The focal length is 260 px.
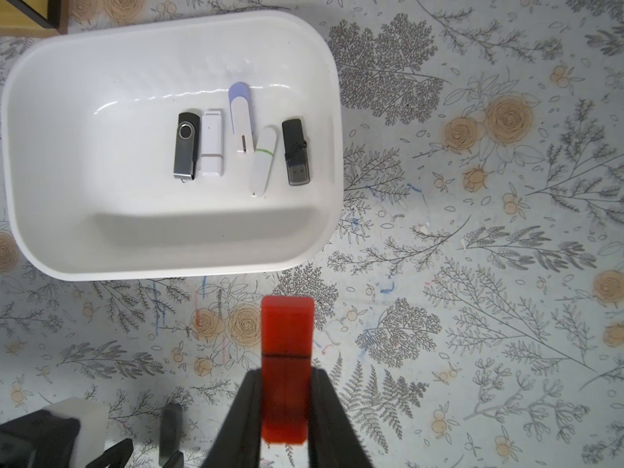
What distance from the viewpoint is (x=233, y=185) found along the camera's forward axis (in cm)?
23.8

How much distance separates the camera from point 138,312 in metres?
0.24

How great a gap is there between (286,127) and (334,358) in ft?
0.66

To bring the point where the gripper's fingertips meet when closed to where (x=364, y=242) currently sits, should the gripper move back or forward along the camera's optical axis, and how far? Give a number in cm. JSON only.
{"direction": "forward", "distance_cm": 15.2}

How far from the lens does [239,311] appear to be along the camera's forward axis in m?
0.24

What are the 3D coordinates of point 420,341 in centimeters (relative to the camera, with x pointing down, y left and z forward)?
(9.1, -9.7, 25.1)

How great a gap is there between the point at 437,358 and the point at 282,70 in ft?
0.90

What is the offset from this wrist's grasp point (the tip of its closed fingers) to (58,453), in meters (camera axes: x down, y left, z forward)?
(0.058, 0.125, 0.031)

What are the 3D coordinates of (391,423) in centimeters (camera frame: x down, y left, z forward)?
(16.4, -7.2, 25.2)

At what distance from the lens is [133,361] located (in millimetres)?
242

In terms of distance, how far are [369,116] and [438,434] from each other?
277 millimetres

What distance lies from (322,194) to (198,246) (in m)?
0.12

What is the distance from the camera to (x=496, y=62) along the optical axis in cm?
24.6

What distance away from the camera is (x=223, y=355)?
9.64 inches

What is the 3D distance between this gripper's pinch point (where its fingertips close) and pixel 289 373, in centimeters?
1.3

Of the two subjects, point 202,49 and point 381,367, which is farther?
point 381,367

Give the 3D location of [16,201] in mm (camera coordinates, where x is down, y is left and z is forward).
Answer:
(-23, 221, 174)

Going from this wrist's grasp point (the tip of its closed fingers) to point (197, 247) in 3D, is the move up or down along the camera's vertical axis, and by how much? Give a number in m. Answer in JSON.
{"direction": "up", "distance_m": 0.038}

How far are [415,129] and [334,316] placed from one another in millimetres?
174

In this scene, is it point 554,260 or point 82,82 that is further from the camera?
point 554,260

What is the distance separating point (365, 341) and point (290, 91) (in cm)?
22.4

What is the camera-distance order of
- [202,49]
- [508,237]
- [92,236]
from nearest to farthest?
[202,49] < [92,236] < [508,237]

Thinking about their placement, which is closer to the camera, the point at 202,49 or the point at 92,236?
the point at 202,49

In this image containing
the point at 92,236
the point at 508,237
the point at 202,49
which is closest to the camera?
the point at 202,49

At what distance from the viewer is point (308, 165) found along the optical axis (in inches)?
9.24

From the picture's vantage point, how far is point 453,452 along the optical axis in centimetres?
25.4

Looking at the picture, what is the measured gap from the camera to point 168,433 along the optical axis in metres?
0.24
